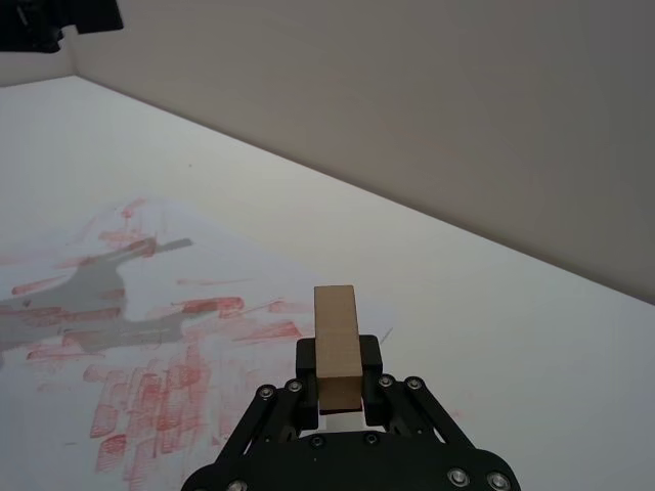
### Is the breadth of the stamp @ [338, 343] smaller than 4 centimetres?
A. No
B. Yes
B

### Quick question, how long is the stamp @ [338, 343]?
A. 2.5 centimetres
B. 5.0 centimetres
B

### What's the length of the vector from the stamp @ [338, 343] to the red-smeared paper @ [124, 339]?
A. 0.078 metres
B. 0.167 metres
B

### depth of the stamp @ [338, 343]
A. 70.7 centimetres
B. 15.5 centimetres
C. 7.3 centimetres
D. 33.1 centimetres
B

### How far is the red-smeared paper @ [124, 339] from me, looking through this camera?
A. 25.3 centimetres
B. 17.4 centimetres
A

